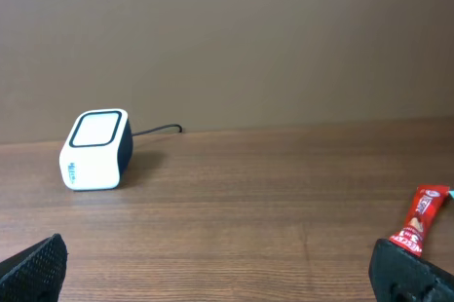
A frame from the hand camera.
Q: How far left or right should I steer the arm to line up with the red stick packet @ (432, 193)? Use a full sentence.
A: The left-right offset of the red stick packet @ (432, 193) with respect to the end effector is 25.4 centimeters right.
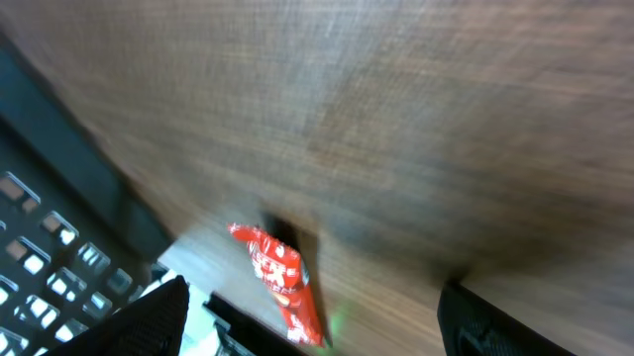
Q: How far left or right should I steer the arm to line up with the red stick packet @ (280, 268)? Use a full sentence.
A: The left-right offset of the red stick packet @ (280, 268) with respect to the end effector is 1.4 centimeters left.
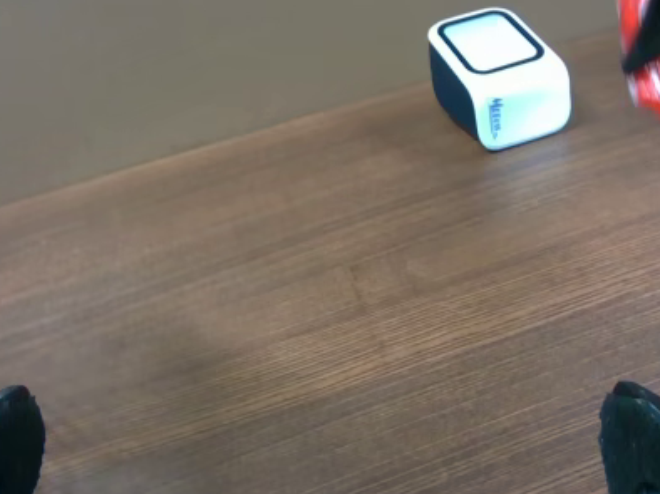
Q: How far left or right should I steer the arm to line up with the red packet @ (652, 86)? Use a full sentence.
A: The left-right offset of the red packet @ (652, 86) with respect to the end effector is 19.1 centimeters right.
